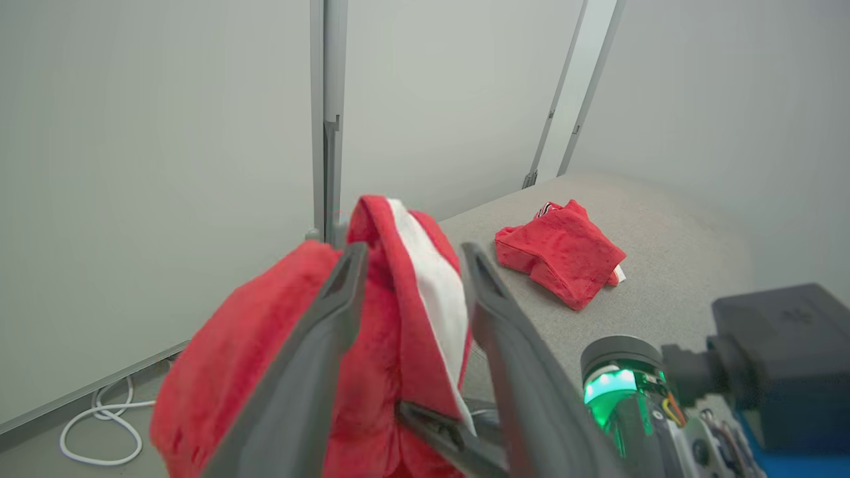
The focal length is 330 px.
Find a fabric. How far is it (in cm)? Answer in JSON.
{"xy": [559, 249], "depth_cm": 45.2}
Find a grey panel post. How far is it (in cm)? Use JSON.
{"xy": [571, 147], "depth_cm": 142.7}
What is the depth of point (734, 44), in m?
0.92
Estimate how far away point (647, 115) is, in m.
1.16
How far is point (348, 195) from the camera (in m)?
0.80
